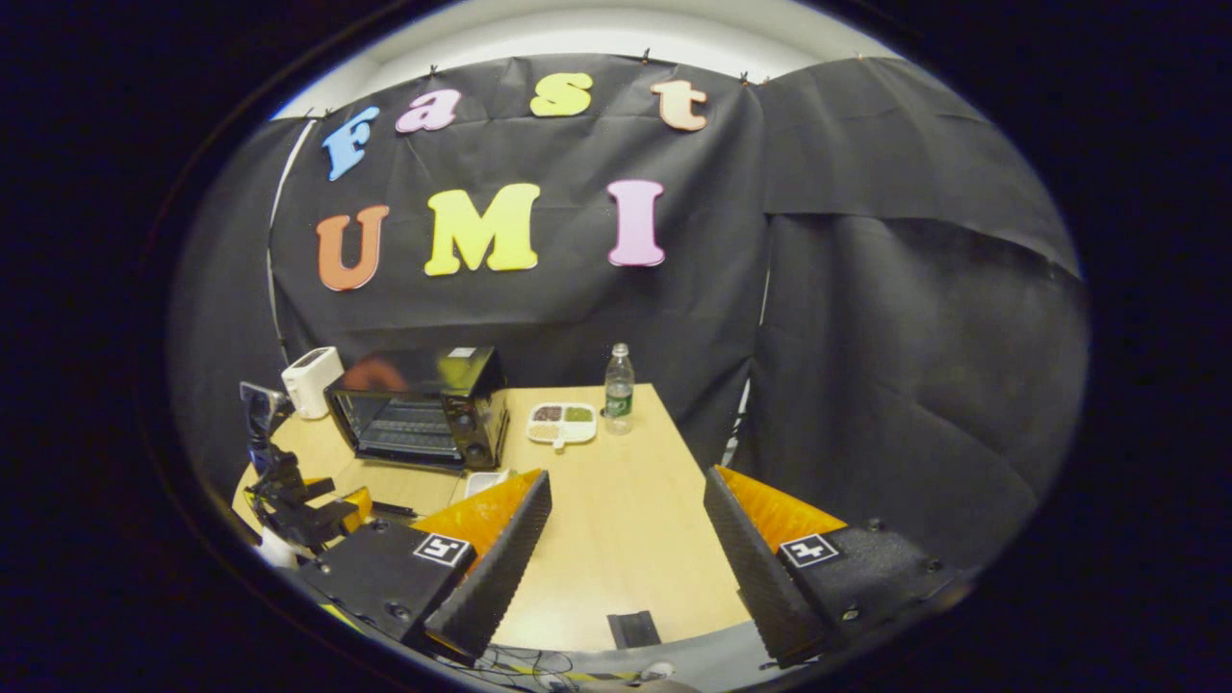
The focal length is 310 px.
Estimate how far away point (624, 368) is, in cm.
63.5
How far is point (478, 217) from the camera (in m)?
0.766
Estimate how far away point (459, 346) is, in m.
0.874
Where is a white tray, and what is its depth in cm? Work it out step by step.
Pixel: (575, 431)
Edge pixels: (526, 426), (596, 426)
Size in pixels = 596 - 526 = 70 px
True size ~ 16.1 cm
Depth = focal length * true size / size in pixels = 310 * 16.1 / 70 = 71.3 cm
